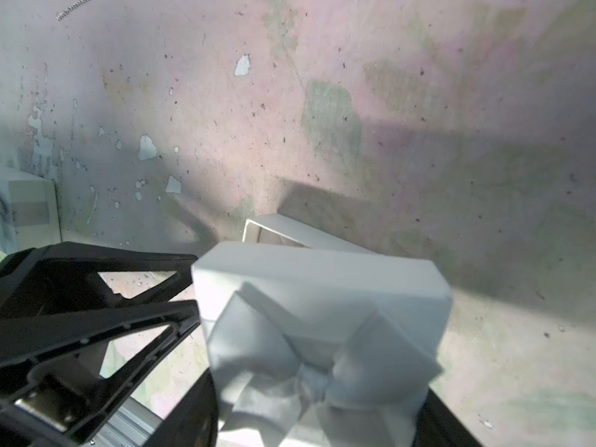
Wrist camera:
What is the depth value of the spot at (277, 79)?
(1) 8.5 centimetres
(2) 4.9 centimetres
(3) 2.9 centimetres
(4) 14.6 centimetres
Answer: 4
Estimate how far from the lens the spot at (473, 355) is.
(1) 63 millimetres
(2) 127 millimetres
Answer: 2
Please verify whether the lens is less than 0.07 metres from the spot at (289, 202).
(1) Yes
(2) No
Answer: 2
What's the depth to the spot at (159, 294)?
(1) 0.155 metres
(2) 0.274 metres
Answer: 1
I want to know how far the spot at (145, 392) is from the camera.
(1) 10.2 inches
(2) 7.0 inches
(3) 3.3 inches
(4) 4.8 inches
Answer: 1
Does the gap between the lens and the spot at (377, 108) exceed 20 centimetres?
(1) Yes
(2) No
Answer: 2
